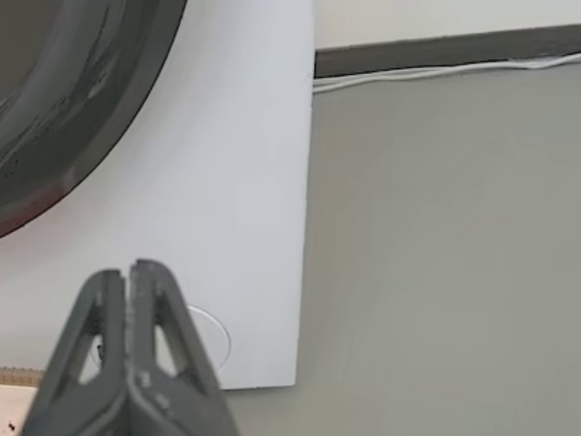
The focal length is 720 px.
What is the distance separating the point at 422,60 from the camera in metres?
0.947

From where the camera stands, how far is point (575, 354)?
64.7 centimetres

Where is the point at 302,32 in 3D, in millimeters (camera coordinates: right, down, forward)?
(6, -99, 386)

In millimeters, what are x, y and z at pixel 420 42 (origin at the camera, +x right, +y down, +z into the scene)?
(157, -218, 929)

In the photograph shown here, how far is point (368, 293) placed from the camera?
0.690 meters

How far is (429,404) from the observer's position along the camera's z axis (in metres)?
0.609

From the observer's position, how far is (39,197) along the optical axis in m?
0.390

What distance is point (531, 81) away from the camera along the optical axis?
92.5cm

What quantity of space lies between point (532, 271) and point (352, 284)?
0.517 feet

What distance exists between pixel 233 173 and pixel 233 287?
0.106 meters

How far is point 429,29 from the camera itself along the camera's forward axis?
920mm

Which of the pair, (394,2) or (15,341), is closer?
(15,341)

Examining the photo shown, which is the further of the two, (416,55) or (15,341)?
(416,55)

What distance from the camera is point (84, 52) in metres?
0.328

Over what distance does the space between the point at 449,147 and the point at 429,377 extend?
0.302 metres

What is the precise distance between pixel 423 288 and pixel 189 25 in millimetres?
399

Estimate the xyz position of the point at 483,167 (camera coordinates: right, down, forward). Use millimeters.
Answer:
(197, -55, 818)

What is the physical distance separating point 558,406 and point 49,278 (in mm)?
398

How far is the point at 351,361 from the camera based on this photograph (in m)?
0.634

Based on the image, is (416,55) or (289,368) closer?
(289,368)

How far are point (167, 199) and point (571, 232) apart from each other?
1.465 feet
